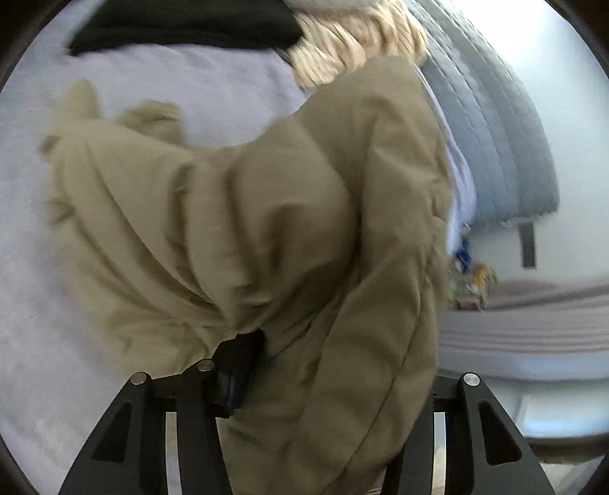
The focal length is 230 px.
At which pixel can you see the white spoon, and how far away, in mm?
No white spoon in view
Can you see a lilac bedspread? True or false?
True
